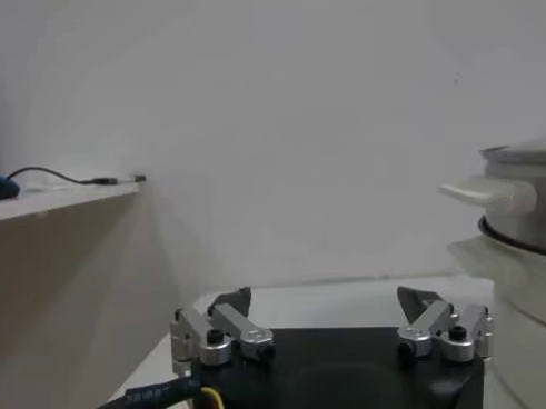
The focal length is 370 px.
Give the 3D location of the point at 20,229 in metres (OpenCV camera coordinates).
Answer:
(-0.475, 0.048, 0.731)

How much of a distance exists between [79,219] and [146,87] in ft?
0.897

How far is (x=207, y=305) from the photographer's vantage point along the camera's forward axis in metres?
0.620

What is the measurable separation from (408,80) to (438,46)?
6.9 centimetres

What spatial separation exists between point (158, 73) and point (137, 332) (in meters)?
0.482

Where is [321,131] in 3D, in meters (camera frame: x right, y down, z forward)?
(0.084, -0.123, 0.618)

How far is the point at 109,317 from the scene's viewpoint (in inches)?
28.64

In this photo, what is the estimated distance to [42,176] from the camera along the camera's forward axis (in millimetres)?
694

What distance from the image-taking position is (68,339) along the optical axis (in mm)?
746

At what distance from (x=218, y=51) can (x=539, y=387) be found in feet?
2.033

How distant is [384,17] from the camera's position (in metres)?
0.571

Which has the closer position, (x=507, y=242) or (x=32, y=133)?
(x=507, y=242)

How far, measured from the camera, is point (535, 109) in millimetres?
551

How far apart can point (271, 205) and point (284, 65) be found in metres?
0.238

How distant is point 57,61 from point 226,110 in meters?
0.317

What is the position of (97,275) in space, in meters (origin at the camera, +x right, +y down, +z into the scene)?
(-0.330, 0.134, 0.719)

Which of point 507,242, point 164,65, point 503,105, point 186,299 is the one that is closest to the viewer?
point 507,242

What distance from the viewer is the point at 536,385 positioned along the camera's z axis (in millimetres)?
272

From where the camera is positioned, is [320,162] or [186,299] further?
[186,299]

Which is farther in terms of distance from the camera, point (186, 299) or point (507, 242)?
point (186, 299)

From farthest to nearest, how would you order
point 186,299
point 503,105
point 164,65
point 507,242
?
point 186,299, point 164,65, point 503,105, point 507,242

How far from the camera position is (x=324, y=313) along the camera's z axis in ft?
1.733

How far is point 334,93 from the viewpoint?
60.5 cm
